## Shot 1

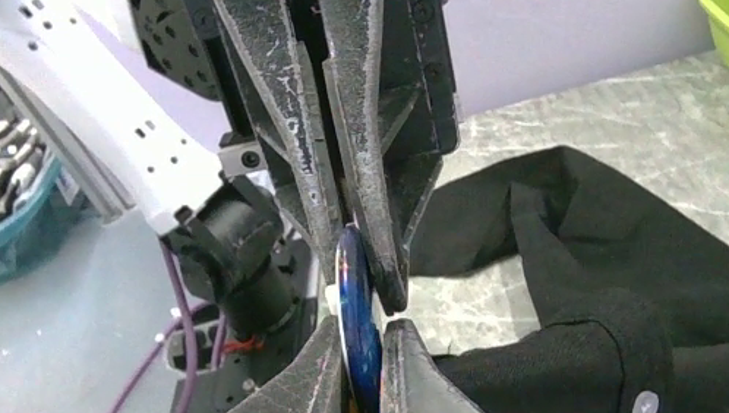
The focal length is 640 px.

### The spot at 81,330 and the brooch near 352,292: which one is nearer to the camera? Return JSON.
{"answer": "brooch near 352,292"}

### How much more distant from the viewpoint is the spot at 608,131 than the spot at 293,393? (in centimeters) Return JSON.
{"answer_cm": 55.8}

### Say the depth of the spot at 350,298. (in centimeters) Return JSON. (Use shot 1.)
{"answer_cm": 12.3}

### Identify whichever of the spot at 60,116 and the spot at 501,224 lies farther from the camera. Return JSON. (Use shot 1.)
{"answer": "spot at 501,224"}

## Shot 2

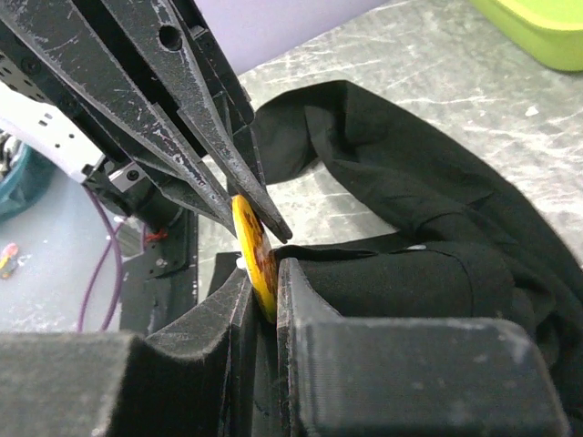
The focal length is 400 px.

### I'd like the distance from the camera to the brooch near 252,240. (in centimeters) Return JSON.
{"answer_cm": 12.9}

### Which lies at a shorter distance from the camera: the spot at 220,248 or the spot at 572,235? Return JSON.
{"answer": "spot at 572,235"}

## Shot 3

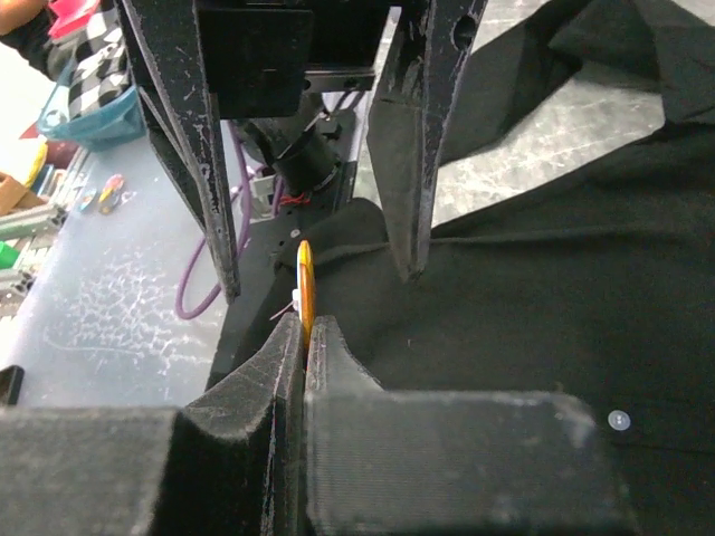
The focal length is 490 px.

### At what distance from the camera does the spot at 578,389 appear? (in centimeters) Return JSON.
{"answer_cm": 33.1}

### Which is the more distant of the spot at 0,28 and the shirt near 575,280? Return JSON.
{"answer": "spot at 0,28"}

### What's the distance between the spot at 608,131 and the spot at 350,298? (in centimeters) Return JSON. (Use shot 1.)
{"answer_cm": 59.6}

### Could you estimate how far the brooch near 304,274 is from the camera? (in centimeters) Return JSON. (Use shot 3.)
{"answer_cm": 15.1}

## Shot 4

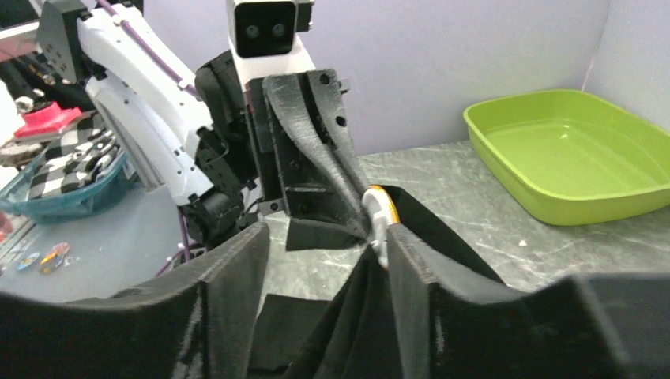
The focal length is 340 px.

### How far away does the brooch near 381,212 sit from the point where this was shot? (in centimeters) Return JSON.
{"answer_cm": 17.5}

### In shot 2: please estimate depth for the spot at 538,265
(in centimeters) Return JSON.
{"answer_cm": 32.6}

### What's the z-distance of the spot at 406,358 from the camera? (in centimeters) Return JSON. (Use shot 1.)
{"answer_cm": 11.1}

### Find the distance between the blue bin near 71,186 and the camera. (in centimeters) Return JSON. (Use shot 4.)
{"answer_cm": 72.2}

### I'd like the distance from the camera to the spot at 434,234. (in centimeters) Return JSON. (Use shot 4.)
{"answer_cm": 52.6}

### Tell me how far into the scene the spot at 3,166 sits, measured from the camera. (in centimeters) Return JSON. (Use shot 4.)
{"answer_cm": 134.1}

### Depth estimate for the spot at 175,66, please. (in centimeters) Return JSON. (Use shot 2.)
{"answer_cm": 13.7}

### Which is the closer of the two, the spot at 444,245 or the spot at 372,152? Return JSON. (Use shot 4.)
{"answer": "spot at 444,245"}

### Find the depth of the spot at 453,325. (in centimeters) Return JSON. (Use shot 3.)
{"answer_cm": 38.3}

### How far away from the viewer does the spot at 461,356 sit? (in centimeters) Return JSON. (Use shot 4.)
{"answer_cm": 6.4}

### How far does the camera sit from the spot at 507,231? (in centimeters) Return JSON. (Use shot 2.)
{"answer_cm": 36.0}

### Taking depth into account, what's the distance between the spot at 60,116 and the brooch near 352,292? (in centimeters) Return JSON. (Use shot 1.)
{"answer_cm": 40.7}

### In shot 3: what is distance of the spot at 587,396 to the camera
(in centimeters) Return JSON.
{"answer_cm": 32.7}

